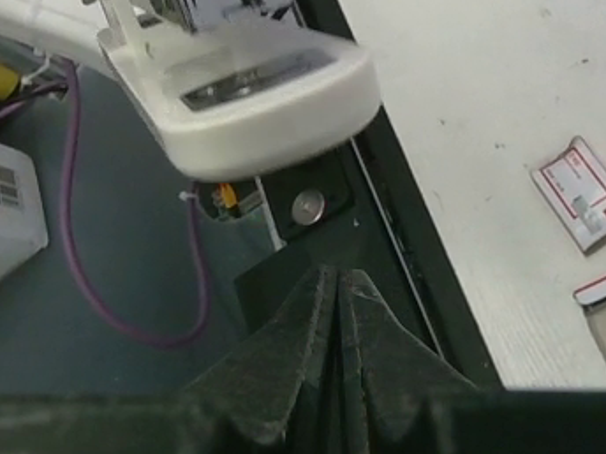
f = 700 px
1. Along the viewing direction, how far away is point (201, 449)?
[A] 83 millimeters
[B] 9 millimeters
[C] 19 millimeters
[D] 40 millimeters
[D] 40 millimeters
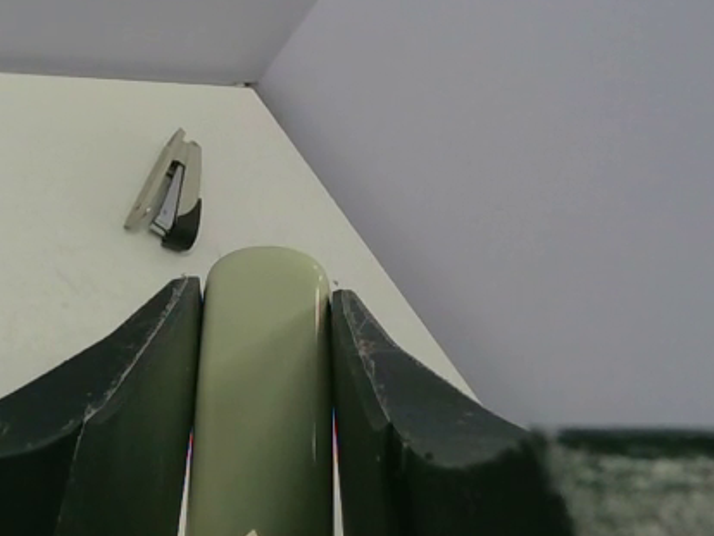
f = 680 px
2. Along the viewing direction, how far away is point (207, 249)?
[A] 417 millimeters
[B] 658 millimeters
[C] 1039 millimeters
[B] 658 millimeters
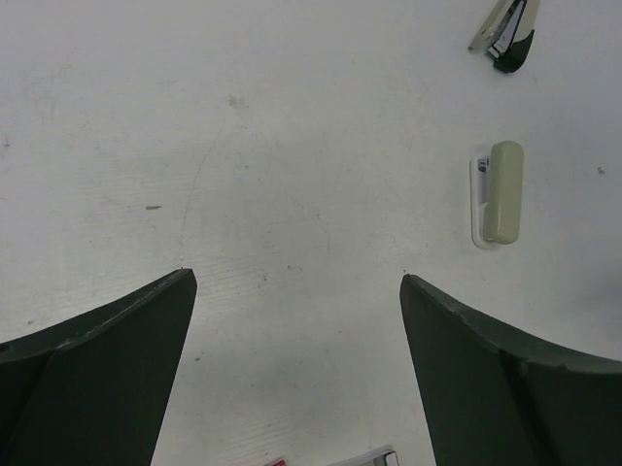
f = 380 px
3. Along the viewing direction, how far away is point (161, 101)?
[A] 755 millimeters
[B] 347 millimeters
[B] 347 millimeters
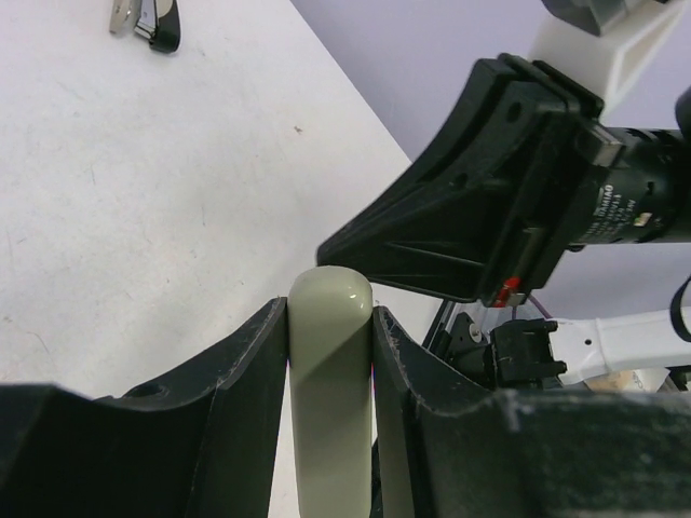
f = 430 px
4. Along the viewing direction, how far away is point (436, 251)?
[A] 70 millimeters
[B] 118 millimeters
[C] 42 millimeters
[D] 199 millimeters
[D] 199 millimeters
